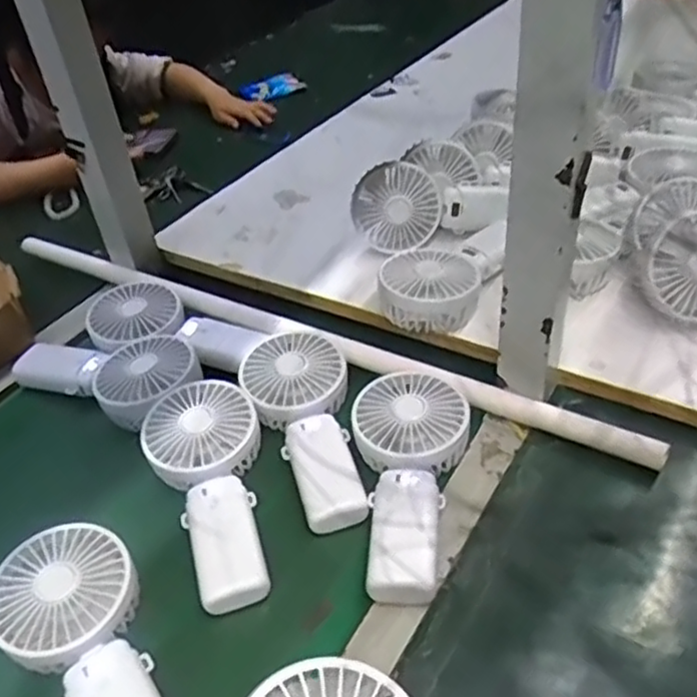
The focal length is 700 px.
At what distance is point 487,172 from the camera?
70.0 centimetres

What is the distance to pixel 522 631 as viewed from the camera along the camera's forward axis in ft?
1.436

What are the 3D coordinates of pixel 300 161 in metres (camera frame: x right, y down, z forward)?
(-0.059, -0.231, 0.860)

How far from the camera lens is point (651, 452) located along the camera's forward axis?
0.494m

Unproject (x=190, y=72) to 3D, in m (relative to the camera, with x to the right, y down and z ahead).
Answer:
(-0.246, -0.430, 1.085)

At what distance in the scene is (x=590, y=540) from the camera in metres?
0.468

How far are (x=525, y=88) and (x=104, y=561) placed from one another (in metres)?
0.386

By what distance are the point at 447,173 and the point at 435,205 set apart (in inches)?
1.55

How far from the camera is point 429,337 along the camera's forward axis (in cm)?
58.9

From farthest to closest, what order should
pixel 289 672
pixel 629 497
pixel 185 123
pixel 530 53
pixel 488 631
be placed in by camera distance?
pixel 185 123
pixel 629 497
pixel 488 631
pixel 530 53
pixel 289 672

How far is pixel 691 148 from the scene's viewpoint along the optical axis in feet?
2.311

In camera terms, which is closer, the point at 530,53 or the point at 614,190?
the point at 530,53

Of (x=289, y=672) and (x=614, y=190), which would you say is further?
(x=614, y=190)

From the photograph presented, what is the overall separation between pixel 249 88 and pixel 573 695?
988 millimetres

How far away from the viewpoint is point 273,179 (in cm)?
82.2

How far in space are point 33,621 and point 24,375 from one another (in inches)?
10.52

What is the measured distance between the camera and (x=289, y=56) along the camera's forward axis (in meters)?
1.228

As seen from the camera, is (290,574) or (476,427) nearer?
(290,574)

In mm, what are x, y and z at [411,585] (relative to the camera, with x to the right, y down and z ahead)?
(40, 150, 439)

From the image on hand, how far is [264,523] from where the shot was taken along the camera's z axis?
50.0 centimetres

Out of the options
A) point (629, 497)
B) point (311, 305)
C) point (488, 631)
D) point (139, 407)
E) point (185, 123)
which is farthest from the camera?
point (185, 123)

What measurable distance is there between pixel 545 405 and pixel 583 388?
0.047 meters

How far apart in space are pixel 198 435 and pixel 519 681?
0.274m
